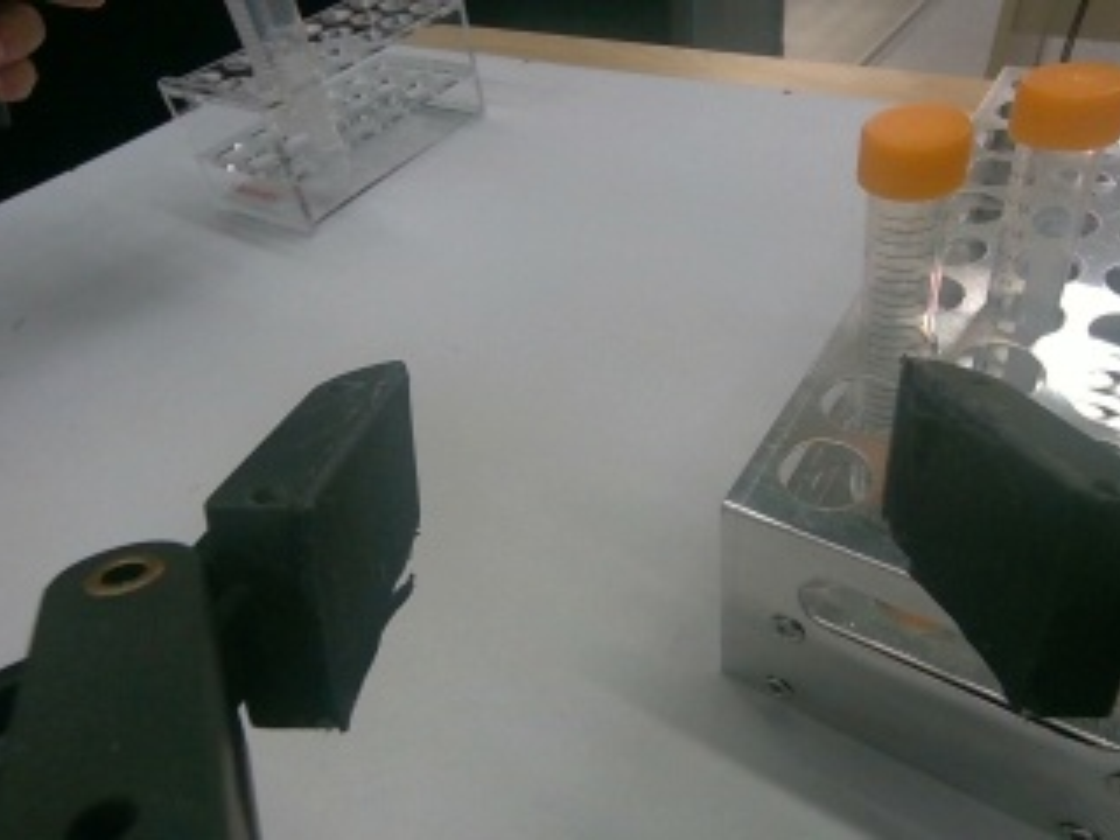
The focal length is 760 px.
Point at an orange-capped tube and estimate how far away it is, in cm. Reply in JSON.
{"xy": [915, 134], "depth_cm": 14.5}
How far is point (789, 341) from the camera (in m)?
0.301
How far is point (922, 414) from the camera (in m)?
0.093
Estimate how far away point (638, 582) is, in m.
0.230
